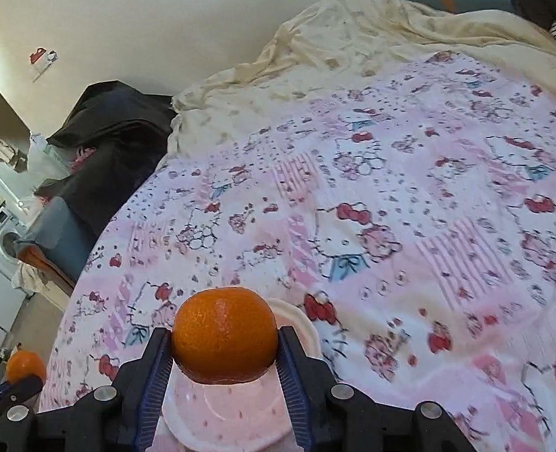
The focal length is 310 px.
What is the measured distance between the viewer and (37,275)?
0.725 m

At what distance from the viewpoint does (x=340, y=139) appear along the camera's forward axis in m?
0.583

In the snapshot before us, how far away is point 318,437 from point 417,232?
0.332 metres

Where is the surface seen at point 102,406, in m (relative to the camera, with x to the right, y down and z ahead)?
(-0.043, 0.046, 0.058)

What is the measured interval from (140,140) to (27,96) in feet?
3.149

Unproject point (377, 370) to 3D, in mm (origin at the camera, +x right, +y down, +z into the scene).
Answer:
(103, 137, 266)

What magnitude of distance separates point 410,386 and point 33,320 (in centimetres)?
254.9

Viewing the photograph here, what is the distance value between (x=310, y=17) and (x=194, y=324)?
1506 mm

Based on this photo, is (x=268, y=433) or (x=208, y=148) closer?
(x=268, y=433)

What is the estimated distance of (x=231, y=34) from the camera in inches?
53.00

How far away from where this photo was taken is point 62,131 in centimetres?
104.2

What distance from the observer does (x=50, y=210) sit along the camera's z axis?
58.0cm

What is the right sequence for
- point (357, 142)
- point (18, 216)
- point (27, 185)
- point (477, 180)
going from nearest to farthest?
point (477, 180), point (357, 142), point (18, 216), point (27, 185)

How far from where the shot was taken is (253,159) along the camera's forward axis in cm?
71.7

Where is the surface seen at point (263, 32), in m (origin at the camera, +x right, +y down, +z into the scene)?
(-0.028, -1.002, 1.360)

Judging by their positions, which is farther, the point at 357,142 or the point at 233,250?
the point at 357,142

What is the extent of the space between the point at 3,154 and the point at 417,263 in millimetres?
3445

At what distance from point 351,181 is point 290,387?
43.0 centimetres

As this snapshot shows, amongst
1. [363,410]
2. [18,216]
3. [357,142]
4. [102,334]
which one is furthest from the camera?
[18,216]

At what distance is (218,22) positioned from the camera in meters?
1.300

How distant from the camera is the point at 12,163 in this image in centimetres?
221.4

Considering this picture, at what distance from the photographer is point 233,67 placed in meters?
1.445

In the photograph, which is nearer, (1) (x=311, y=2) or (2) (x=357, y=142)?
(2) (x=357, y=142)
